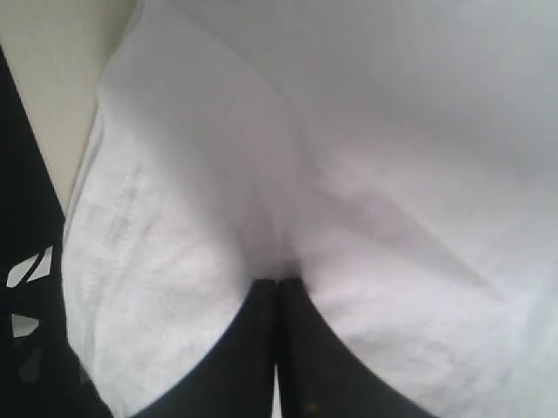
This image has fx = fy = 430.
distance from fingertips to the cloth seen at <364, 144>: 5.1 centimeters
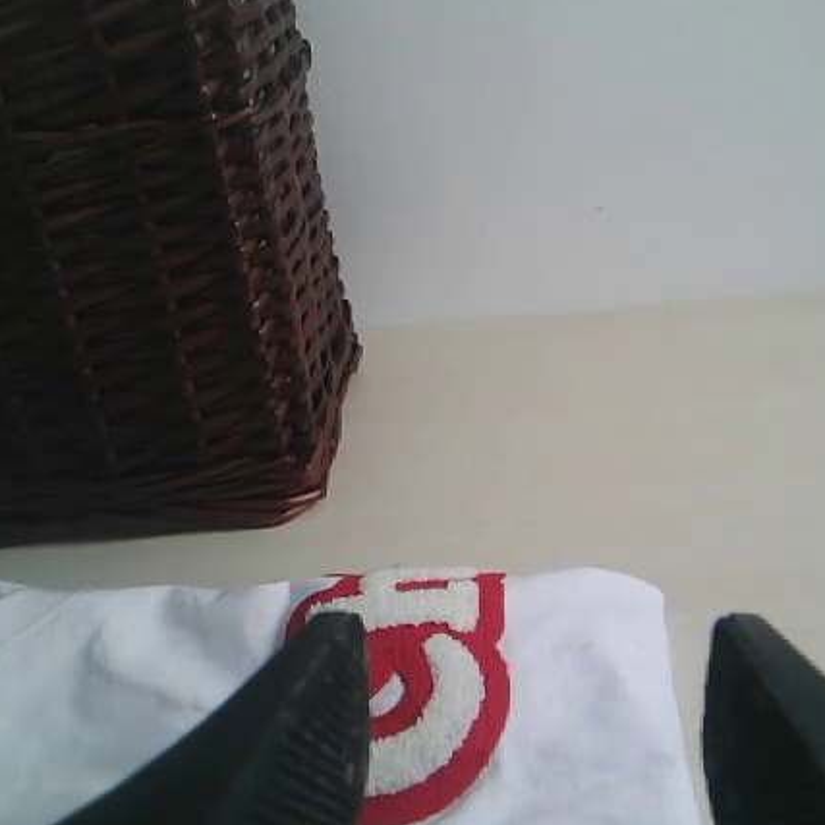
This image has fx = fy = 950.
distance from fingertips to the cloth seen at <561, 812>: 19.9 centimeters
